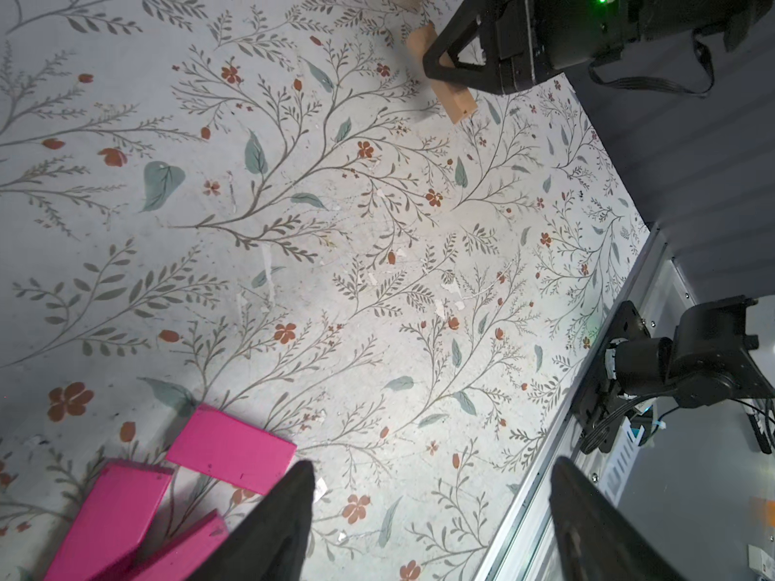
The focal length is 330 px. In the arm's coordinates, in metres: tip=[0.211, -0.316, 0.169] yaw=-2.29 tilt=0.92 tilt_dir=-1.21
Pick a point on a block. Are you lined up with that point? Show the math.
Block: at (219, 446)
Where the gripper would land, going straight down: (310, 433)
Offset right in the picture ≈ -0.052 m
Offset up in the picture ≈ -0.003 m
Picture right, in the arm's axes = (cos(yaw), sin(yaw)) = (cos(-2.29), sin(-2.29)) = (-0.659, -0.752)
Picture up, in the arm's axes = (-sin(yaw), cos(yaw)) = (0.752, -0.659)
Move = offset right × picture right + offset up × picture up = -0.052 × (-0.659, -0.752) + (-0.003) × (0.752, -0.659) = (0.032, 0.041) m
Goal = tip + move = (0.211, -0.316) + (0.032, 0.041) = (0.243, -0.275) m
Distance to move = √(0.032² + 0.041²) = 0.052 m
Lined up (within 0.02 m)? 0.052 ≥ 0.02, so no
